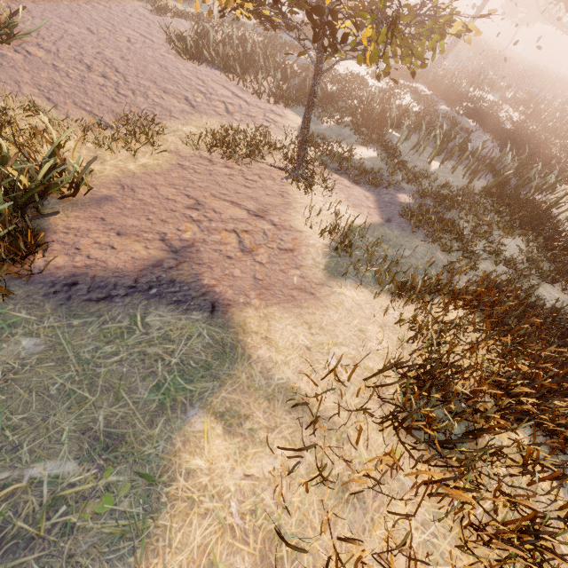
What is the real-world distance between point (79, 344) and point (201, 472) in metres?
1.91

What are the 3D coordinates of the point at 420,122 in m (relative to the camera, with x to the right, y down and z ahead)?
(6.64, -7.89, 13.84)

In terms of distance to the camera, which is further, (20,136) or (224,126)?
(224,126)

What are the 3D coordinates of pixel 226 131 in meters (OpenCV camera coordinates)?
(-1.71, -4.55, 8.48)

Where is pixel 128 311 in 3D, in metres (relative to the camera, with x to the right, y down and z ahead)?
(-1.95, 0.34, 3.56)

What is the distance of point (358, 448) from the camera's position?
2902mm

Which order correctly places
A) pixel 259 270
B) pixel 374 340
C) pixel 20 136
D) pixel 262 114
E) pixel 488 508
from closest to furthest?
pixel 488 508
pixel 374 340
pixel 259 270
pixel 20 136
pixel 262 114

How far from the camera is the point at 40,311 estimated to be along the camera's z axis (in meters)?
3.31

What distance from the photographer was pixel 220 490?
7.90 ft

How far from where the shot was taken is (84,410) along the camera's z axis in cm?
264

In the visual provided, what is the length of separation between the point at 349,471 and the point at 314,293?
8.04 feet

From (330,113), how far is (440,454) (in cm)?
1233

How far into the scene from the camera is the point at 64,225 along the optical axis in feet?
14.8

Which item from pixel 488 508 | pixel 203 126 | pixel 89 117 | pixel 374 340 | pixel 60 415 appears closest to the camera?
pixel 60 415

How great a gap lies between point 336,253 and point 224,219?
229cm

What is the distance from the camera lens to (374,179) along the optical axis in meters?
8.86

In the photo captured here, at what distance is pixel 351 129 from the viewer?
35.3 ft

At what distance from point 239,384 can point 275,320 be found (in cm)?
107

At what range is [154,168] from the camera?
21.7ft

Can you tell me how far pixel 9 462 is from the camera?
7.42 feet

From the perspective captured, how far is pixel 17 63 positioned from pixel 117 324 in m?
9.02

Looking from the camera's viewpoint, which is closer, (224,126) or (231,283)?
(231,283)

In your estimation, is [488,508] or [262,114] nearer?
[488,508]
